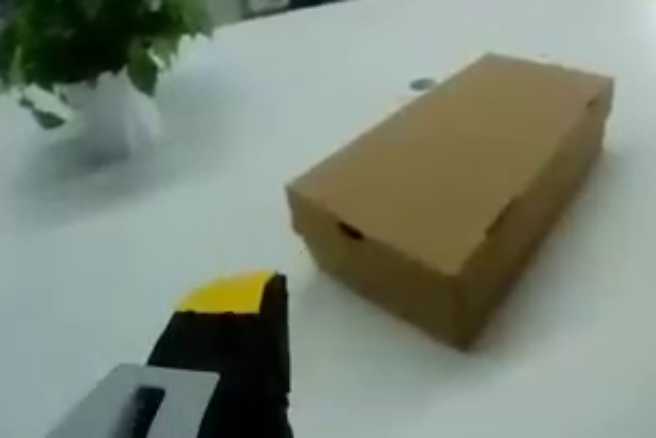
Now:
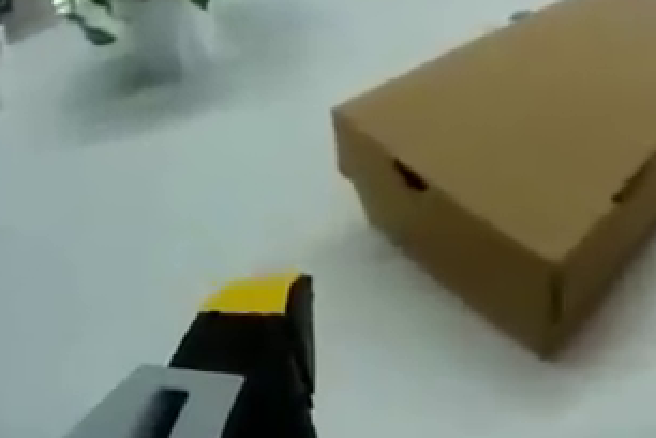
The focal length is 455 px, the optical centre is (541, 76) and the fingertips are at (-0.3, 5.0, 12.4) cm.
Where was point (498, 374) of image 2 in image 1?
[426, 368]
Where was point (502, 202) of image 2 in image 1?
[415, 242]
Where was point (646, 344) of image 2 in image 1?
[537, 332]
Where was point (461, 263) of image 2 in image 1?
[393, 288]
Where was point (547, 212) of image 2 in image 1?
[446, 243]
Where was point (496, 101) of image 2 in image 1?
[404, 170]
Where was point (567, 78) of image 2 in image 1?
[454, 147]
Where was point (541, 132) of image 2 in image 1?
[437, 190]
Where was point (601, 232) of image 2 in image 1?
[481, 255]
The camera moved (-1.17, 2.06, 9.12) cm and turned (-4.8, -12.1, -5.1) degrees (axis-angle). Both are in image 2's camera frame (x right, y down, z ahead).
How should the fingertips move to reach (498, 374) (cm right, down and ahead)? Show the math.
Match in image 1: (426, 368)
Lens distortion: too large to triangulate
Depth ≈ 18.7 cm
Right of the camera ≈ -2.1 cm
Down from the camera ≈ 14.6 cm
From the fingertips = (right, down, depth) − fingertips = (-2.1, 14.6, 18.7) − (-0.3, 5.0, 12.4) = (-1.8, 9.6, 6.3) cm
If I closed now, would that point be between the fingertips? no
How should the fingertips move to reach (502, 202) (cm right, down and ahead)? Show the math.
Match in image 1: (415, 242)
Lens distortion: too large to triangulate
Depth ≈ 17.5 cm
Right of the camera ≈ -1.5 cm
Down from the camera ≈ 5.0 cm
From the fingertips = (right, down, depth) − fingertips = (-1.5, 5.0, 17.5) − (-0.3, 5.0, 12.4) = (-1.2, 0.0, 5.1) cm
If I closed now, would that point be between the fingertips? no
